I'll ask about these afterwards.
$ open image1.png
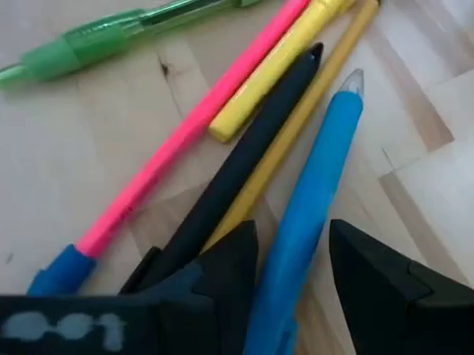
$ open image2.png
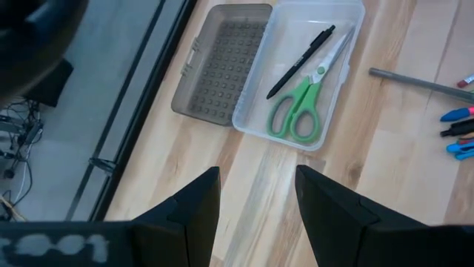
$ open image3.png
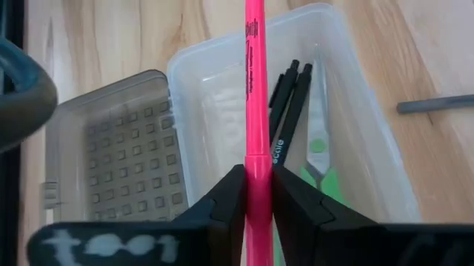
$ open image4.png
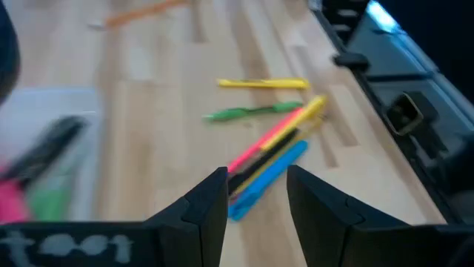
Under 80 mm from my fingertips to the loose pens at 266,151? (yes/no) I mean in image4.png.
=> no
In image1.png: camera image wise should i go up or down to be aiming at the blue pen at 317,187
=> up
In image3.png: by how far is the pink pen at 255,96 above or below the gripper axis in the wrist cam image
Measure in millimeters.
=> 37 mm up
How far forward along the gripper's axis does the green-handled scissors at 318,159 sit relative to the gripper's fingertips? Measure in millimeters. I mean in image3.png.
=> 60 mm
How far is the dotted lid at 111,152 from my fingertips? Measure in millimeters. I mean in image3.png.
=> 180 mm
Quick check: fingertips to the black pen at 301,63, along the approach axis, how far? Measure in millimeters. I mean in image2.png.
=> 277 mm
